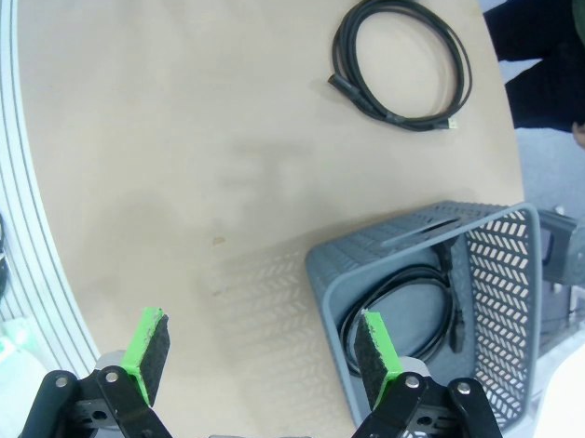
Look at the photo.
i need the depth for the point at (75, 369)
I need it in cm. It's 34.2 cm away.
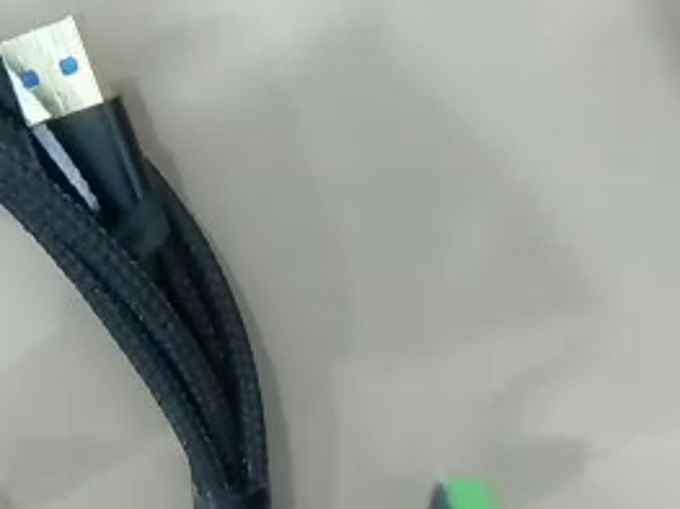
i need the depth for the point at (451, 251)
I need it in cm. It's 14.6 cm away.
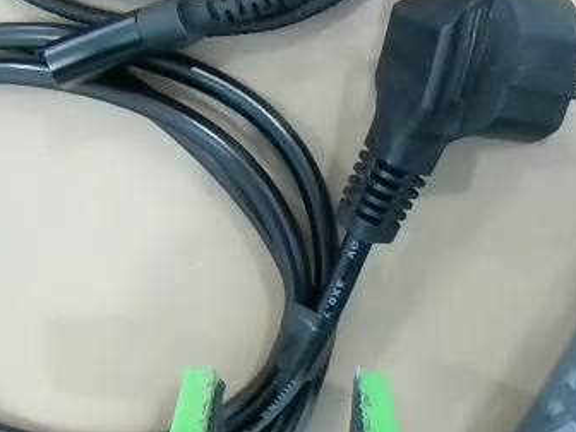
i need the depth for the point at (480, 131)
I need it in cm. It's 12.5 cm away.
